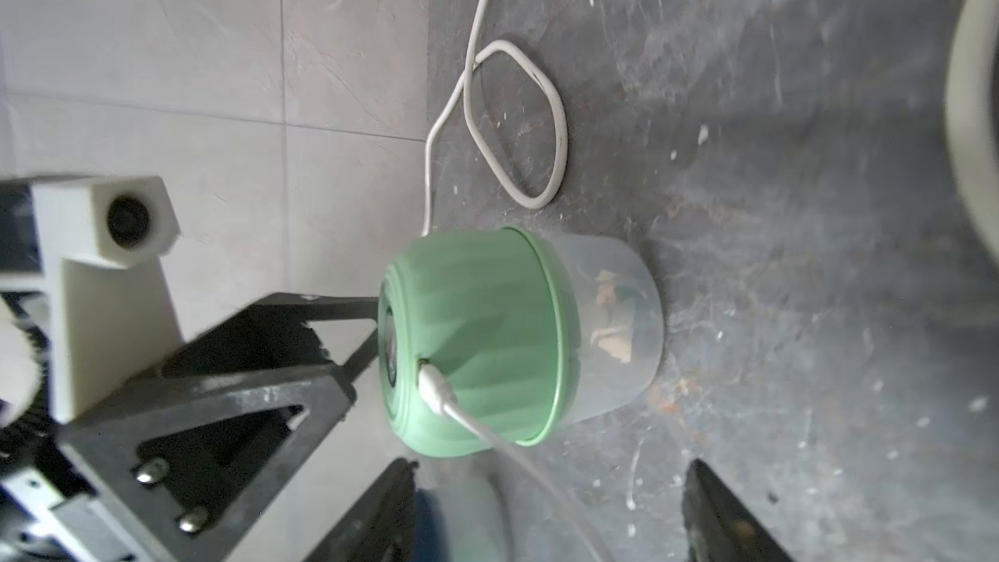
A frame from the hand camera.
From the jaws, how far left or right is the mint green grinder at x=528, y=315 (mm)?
Estimate: 11 millimetres left.
